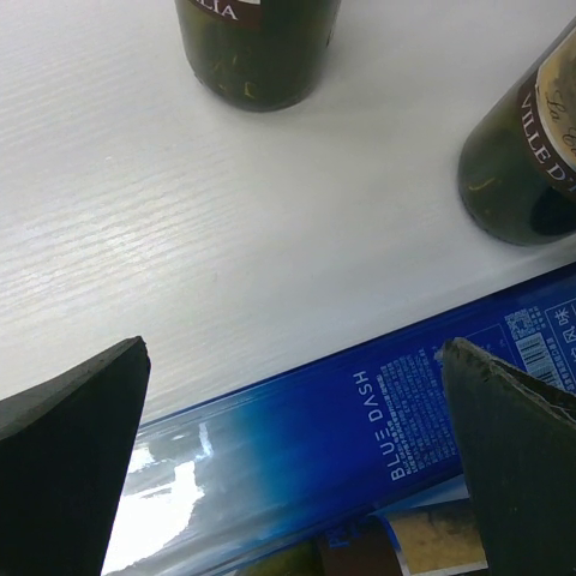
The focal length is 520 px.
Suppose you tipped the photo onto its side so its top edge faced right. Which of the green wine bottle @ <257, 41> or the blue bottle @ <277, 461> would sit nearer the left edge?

the blue bottle

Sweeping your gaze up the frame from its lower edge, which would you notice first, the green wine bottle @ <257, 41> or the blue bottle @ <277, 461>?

the blue bottle

